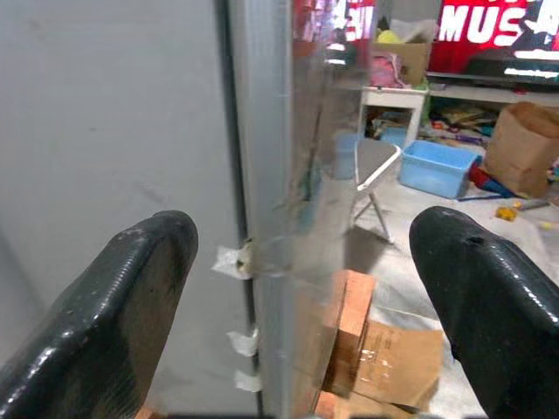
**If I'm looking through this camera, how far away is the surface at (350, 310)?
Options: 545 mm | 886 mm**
886 mm

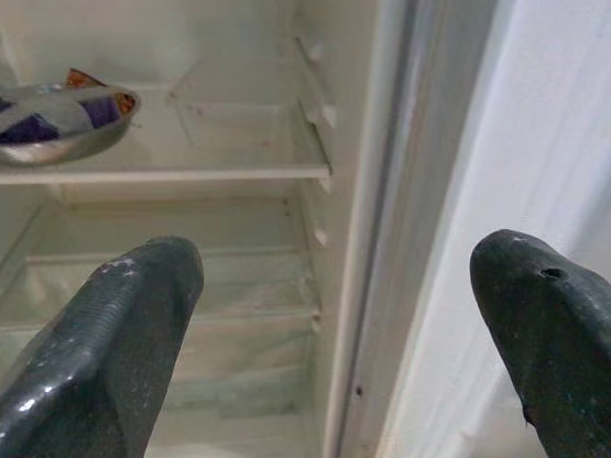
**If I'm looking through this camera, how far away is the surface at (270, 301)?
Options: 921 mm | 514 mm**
514 mm

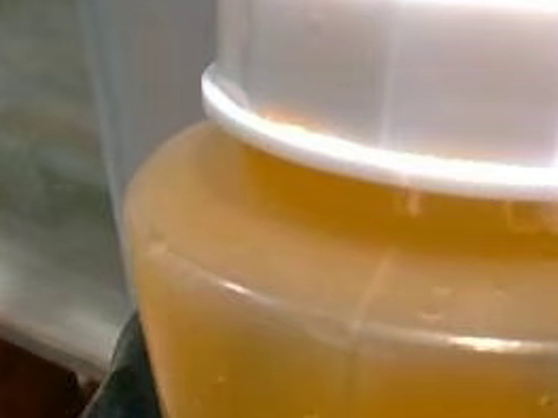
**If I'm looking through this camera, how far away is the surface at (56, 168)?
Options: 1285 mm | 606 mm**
606 mm

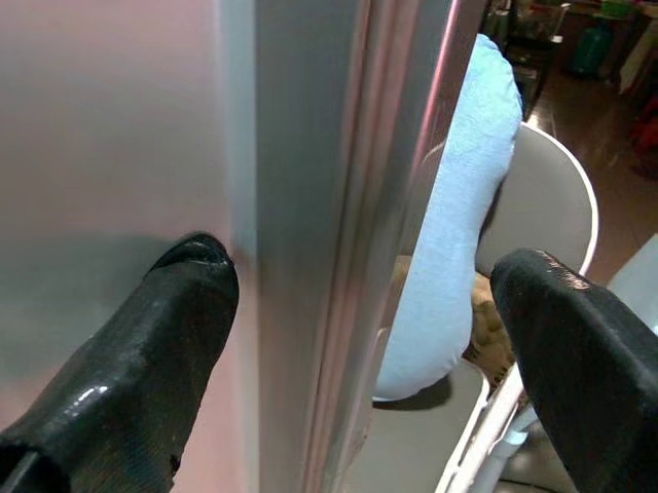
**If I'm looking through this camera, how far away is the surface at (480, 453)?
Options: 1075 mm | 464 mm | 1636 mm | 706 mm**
464 mm

